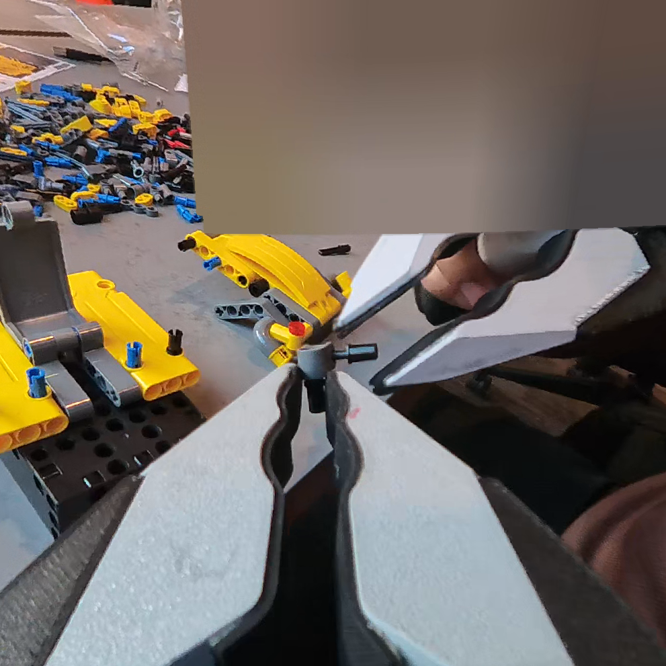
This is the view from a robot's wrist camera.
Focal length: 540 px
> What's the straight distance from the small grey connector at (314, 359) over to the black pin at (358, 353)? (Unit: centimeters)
1.6 cm
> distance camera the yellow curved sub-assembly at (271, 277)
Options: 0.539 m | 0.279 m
0.279 m
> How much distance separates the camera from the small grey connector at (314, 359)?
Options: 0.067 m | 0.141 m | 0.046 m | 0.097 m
0.141 m
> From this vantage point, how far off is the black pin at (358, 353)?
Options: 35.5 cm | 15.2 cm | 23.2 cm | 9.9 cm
15.2 cm
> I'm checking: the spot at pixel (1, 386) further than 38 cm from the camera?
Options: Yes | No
No
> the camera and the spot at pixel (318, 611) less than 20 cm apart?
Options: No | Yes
Yes
